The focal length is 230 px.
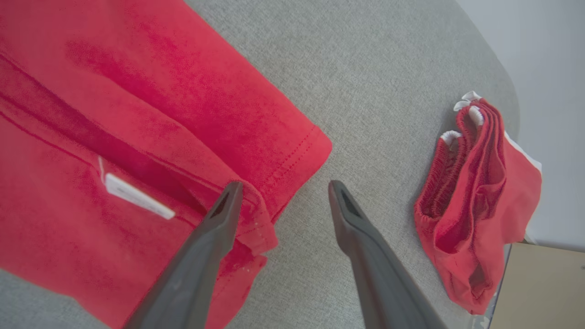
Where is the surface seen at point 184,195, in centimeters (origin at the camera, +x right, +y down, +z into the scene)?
(-5.7, 0.7, 11.8)

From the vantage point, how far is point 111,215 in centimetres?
10.7

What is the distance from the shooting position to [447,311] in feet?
0.69

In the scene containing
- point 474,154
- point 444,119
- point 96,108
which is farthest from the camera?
point 444,119

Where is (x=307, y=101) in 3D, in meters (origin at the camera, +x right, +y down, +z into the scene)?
(0.010, -0.055, 0.152)

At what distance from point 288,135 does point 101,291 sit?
5.04 inches

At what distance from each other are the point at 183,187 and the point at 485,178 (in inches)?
7.96

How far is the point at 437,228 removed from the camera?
0.15m

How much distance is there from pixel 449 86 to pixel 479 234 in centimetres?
15.0

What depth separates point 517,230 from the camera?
21.3 cm

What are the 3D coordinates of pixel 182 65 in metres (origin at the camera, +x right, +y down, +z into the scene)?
(-0.057, -0.061, 0.116)

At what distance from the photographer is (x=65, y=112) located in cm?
10.0

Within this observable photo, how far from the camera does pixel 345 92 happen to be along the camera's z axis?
164 mm

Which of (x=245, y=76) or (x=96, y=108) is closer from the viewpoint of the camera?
(x=96, y=108)

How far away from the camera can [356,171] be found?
166 millimetres

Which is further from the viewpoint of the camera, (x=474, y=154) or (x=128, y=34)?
(x=474, y=154)

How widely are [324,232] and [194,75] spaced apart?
124 mm

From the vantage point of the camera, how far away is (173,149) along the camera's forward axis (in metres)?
0.11

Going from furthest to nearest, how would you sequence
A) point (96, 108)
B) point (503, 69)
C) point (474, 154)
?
point (503, 69)
point (474, 154)
point (96, 108)

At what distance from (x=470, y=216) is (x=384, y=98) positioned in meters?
0.11

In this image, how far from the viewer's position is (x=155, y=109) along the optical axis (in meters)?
0.11

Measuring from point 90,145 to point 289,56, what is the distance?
0.12m

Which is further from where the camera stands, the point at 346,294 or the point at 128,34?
the point at 346,294
